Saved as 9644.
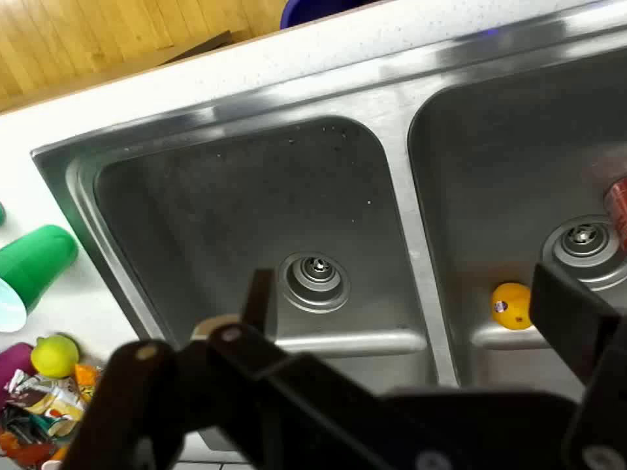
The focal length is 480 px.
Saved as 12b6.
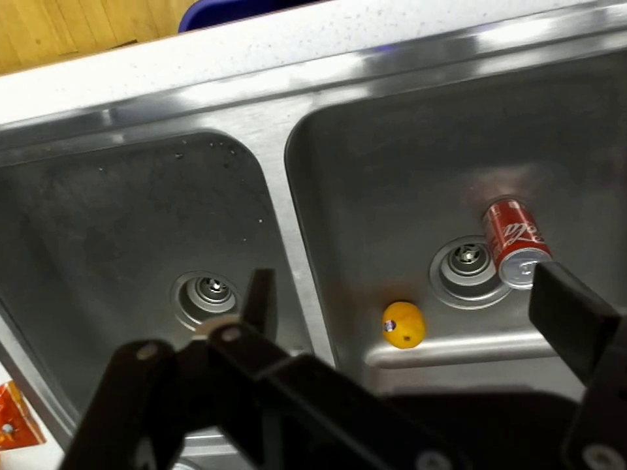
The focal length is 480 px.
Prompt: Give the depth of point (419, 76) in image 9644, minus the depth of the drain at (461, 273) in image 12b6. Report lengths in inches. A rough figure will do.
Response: -10 inches.

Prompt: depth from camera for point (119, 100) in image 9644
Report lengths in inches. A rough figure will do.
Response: ~19 inches.

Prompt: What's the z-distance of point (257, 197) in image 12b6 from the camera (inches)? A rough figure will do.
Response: ~24 inches.

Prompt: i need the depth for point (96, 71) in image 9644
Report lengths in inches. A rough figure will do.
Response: ~57 inches.

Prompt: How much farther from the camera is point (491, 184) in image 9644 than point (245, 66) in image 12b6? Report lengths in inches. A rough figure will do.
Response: 7 inches.

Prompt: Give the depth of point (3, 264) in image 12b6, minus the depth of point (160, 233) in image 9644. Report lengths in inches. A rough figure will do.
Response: -4 inches.

